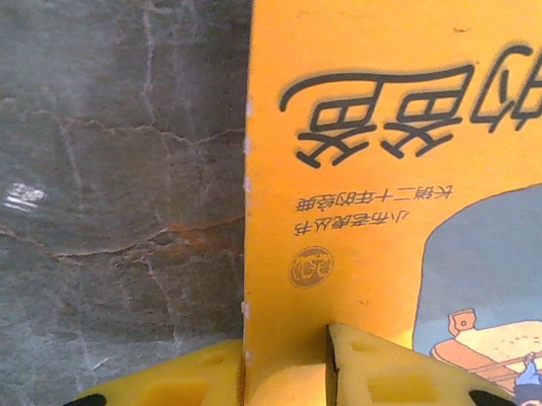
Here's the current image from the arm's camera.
Input: Say which is nearer to the lens: the spot at x=12, y=199 or the spot at x=532, y=305. Use a full sentence.
Output: Looking at the spot at x=12, y=199 and the spot at x=532, y=305, the camera sits closer to the spot at x=12, y=199.
Input: Please report the distance between the lens and the cover located at x=387, y=108. Roughly is fine. Use a full sentence.
Output: From the look of it, the cover located at x=387, y=108 is 7 centimeters from the camera.
Input: Guess how far the spot at x=10, y=175 is from the lens. Roughly is fine. Use a full sentence.
Output: The spot at x=10, y=175 appears at a camera distance of 8 centimeters.
Input: depth of the spot at x=146, y=15
Roughly is fine. Use a full sentence.
Output: Measured from the camera, the spot at x=146, y=15 is 7 centimeters away.
Input: What depth would a depth sensor at the camera report for the spot at x=307, y=237? Roughly is fine. Use a full sentence.
Output: The photo places the spot at x=307, y=237 at a depth of 8 centimeters.
